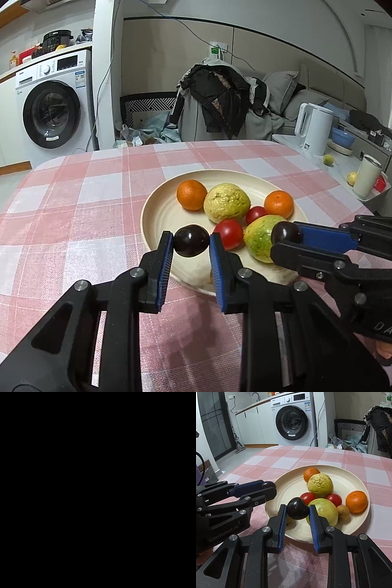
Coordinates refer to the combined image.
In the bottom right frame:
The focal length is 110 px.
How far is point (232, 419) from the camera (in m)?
1.99
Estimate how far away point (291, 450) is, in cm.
46.0
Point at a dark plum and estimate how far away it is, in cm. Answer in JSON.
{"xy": [297, 508], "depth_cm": 11.0}
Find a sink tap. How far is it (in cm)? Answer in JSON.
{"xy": [258, 397], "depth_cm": 196.9}
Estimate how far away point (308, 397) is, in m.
1.00
